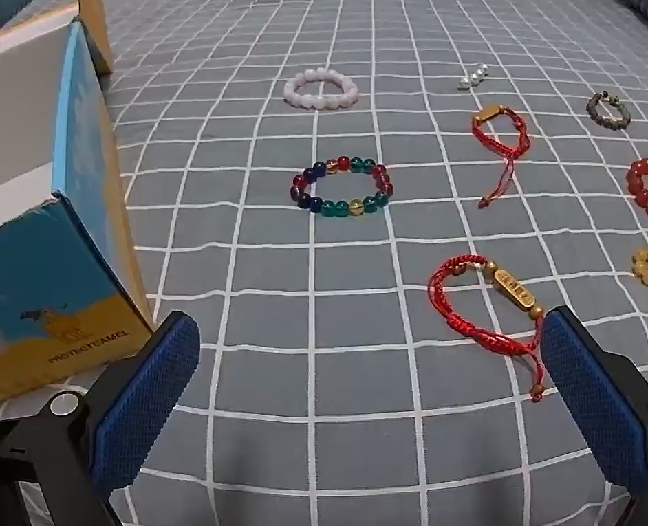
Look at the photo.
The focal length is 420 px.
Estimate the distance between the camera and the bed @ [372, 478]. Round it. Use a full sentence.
The distance between the lens and the bed @ [372, 478] is 17 centimetres.

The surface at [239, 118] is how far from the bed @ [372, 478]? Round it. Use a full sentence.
Going straight from the bed @ [372, 478] to the surface at [239, 118] covers 30 centimetres.

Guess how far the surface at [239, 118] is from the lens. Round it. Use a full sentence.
From the viewpoint of this photo, the surface at [239, 118] is 35 centimetres away.

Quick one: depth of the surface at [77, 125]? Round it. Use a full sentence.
Relative to the camera, the surface at [77, 125] sits at a depth of 19 centimetres.

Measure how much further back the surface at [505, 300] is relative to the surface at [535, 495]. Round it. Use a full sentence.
How much farther the surface at [505, 300] is than the surface at [535, 495] from the camera: 7 centimetres.

